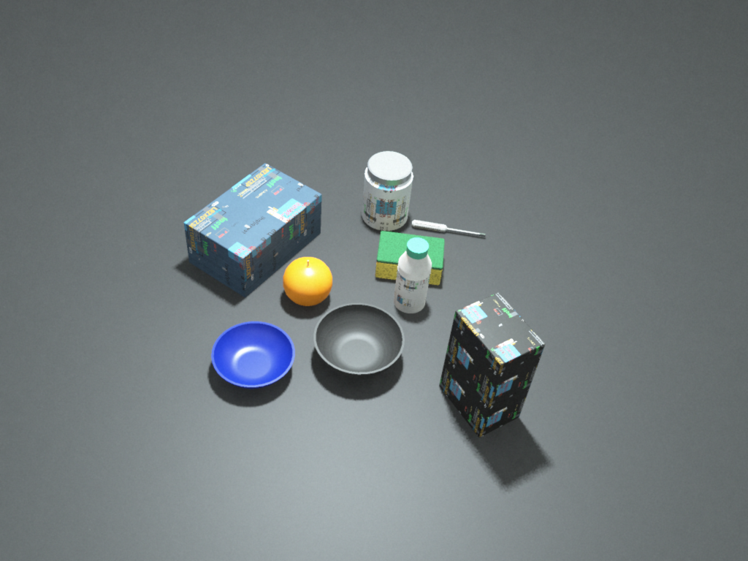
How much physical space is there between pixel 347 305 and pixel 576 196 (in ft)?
1.632

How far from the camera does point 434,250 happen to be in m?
1.247

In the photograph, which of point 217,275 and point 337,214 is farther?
point 337,214

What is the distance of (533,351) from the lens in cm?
98.2

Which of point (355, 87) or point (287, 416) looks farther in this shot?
point (355, 87)

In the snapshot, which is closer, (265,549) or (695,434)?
(265,549)

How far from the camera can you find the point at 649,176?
1469 mm

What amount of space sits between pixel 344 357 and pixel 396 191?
0.279 metres

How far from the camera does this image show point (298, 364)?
44.69 inches

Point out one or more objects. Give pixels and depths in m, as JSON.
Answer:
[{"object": "box", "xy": [253, 229], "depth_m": 1.189}, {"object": "screwdriver", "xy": [440, 227], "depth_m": 1.325}]

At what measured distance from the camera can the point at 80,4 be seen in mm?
1725

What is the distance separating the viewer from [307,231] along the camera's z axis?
1270mm

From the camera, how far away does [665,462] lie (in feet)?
3.510

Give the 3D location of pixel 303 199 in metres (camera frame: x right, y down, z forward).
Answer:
(-0.106, -0.121, 1.238)

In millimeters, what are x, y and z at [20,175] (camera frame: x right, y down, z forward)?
(-581, -172, 1355)

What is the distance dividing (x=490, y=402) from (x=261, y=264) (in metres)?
0.398

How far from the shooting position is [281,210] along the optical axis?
4.002 ft

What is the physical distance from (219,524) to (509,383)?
0.384 m
